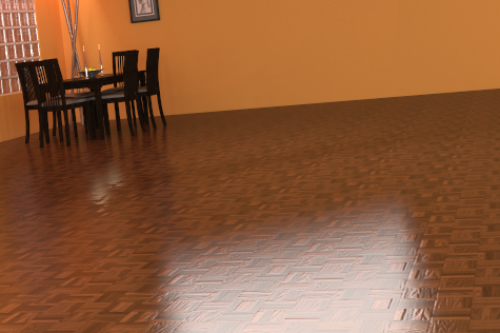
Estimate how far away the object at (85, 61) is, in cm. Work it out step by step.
Edges: (83, 44), (87, 77)
Physical size ≈ 32.5 cm
Apparent size = √((87 - 83)² + (77 - 44)²) = 33 px
Focal length ≈ 930 px
Distance = focal length · physical size / apparent size = 930 · 32.5 / 33 = 915.9 cm
